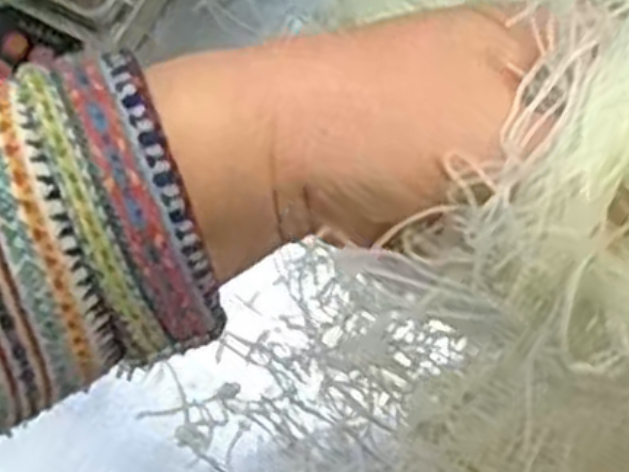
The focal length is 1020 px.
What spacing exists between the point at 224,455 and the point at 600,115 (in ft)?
1.164

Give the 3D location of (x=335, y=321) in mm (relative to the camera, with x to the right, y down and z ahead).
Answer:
(12, 46, 551)

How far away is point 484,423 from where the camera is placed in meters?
0.504

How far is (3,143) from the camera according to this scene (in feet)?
0.871

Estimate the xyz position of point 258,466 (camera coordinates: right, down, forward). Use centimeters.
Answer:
(-2.9, 12.1, 53.1)

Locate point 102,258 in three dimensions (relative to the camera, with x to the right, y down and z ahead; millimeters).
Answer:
(-53, 6, 268)

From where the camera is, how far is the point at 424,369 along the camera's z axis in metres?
0.535

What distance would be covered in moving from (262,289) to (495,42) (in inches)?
12.40

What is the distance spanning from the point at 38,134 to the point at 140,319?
56 mm

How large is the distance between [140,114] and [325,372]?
299 millimetres

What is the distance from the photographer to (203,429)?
0.540 meters

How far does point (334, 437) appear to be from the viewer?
0.528m

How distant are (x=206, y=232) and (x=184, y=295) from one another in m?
0.018

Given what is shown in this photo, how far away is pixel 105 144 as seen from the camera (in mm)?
262

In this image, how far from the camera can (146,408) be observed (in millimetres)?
544

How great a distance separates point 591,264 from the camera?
23.8 cm

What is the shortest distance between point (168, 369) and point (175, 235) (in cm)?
29.2

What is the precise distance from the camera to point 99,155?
26.2cm
